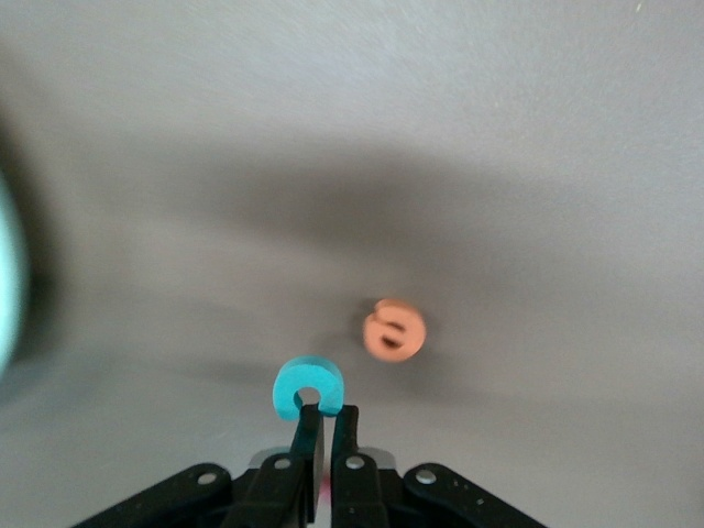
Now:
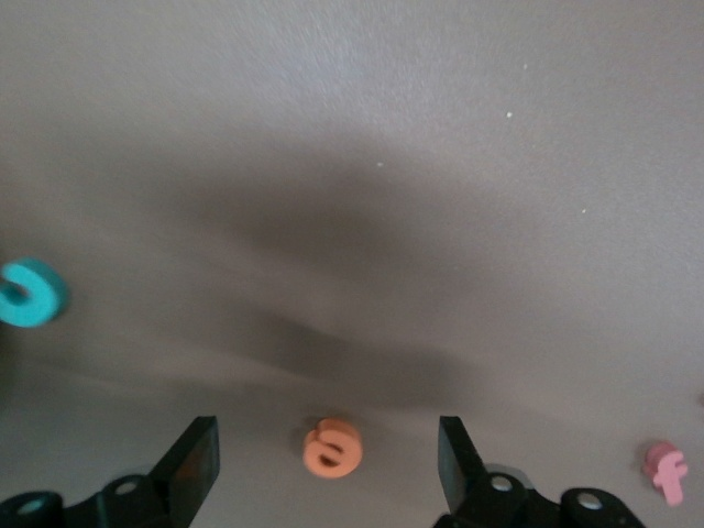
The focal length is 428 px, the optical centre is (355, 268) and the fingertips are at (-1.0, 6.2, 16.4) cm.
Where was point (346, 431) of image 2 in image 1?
[405, 307]
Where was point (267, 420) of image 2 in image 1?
[323, 308]
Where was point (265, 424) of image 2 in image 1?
[321, 312]
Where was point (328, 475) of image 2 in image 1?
[394, 358]
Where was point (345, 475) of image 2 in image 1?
[412, 359]
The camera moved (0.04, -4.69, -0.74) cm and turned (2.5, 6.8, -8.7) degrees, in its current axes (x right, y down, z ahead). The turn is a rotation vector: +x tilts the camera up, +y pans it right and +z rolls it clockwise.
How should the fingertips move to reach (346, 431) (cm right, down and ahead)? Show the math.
Same point in image 1: (405, 307)
Lens distortion: small
With the camera's turn undone = (405, 307) rotated by (-2.5, -6.8, 8.7) degrees = (346, 329)
Disparity in y = 329 - 431 = -102 px
Pixels from centre = 329 - 268 = 61 px
Depth = (focal length * move down - pixels from centre * move ahead) / disparity = (428 * (-4.69) - 61 * (-0.74)) / (-102) = (-2007.32 - (-45.14)) / (-102) = -1962.18 / (-102) = 19.2 cm
Right of the camera = (x - centre x) * depth / focal length = (346 - 355) * 19.2 / 428 = -0.4 cm
Down from the camera = (y - centre y) * depth / focal length = (431 - 268) * 19.2 / 428 = 7.3 cm
From the fingertips = (right, down, depth) - fingertips = (-0.4, 7.3, 19.2) - (-1.0, 6.2, 16.4) = (0.6, 1.1, 2.8) cm
Between the fingers? no
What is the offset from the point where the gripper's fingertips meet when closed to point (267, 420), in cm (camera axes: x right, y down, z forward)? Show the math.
Same point in image 1: (323, 308)
Lens distortion: small
With the camera's turn undone = (323, 308) rotated by (-2.5, -6.8, 8.7) degrees = (264, 318)
Disparity in y = 318 - 420 = -102 px
Pixels from centre = 318 - 268 = 50 px
Depth = (focal length * move down - pixels from centre * move ahead) / disparity = (428 * (-4.69) - 50 * (-0.74)) / (-102) = (-2007.32 - (-37)) / (-102) = -1970.32 / (-102) = 19.3 cm
Right of the camera = (x - centre x) * depth / focal length = (267 - 355) * 19.3 / 428 = -4.0 cm
Down from the camera = (y - centre y) * depth / focal length = (420 - 268) * 19.3 / 428 = 6.9 cm
From the fingertips = (right, down, depth) - fingertips = (-4.0, 6.9, 19.3) - (-1.0, 6.2, 16.4) = (-3.0, 0.7, 2.9) cm
Between the fingers? no
